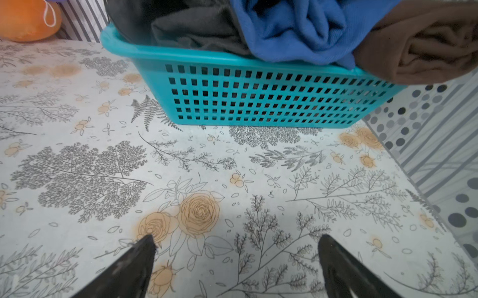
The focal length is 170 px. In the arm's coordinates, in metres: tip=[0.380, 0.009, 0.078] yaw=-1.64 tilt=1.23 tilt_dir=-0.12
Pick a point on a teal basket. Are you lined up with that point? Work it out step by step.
Teal basket: at (259, 95)
Where the gripper would land if lowered vertically: (227, 269)
Gap right in the picture ≈ 0.024 m
Gap up in the picture ≈ 0.146 m
Picture right, in the arm's axes = (cos(yaw), sin(yaw)) = (cos(-1.64), sin(-1.64)) = (-0.069, -0.998)
Picture up, in the arm's axes = (-sin(yaw), cos(yaw)) = (0.998, -0.069)
Move = gap right * picture right + gap up * picture up = 0.024 * (-0.069, -0.998) + 0.146 * (0.998, -0.069) = (0.144, -0.034) m
Goal = tip + move = (0.380, 0.009) + (0.144, -0.034) = (0.524, -0.025) m
Distance to move = sqrt(0.144^2 + (-0.034)^2) = 0.148 m
Lined up (within 0.02 m)? 0.148 >= 0.02, so no
